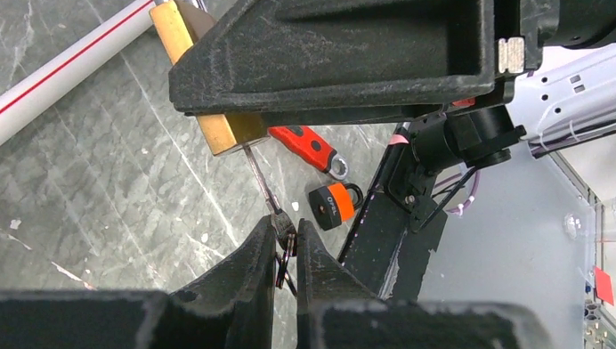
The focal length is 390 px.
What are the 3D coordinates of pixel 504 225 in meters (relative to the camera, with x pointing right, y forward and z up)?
(0.320, 0.625, -0.083)

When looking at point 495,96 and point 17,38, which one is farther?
point 17,38

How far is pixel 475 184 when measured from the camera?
0.603m

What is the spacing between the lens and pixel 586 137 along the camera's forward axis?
2.286 ft

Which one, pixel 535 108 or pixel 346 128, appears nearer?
pixel 535 108

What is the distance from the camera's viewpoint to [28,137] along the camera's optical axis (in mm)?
296

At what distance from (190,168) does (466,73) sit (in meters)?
0.309

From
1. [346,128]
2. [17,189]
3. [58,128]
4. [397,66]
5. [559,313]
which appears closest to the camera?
[397,66]

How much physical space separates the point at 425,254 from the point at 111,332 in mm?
503

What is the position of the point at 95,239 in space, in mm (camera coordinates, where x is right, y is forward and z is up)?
(-168, 300, -52)

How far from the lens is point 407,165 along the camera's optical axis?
1.701 ft

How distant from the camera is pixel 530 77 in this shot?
1.331 feet

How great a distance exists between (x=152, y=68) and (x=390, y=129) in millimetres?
318

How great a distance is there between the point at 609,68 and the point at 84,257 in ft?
1.605

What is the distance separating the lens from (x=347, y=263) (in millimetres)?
430

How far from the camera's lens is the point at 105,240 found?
0.304m

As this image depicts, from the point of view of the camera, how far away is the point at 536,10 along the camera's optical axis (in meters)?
0.098

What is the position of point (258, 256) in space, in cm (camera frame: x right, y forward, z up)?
(-1.3, 10.1, -2.2)

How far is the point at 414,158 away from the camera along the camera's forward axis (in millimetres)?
529

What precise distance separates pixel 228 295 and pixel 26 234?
0.908ft

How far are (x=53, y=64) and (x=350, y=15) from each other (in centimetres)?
29.4

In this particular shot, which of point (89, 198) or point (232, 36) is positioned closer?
point (232, 36)

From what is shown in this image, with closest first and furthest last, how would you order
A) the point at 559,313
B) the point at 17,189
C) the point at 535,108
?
1. the point at 17,189
2. the point at 535,108
3. the point at 559,313
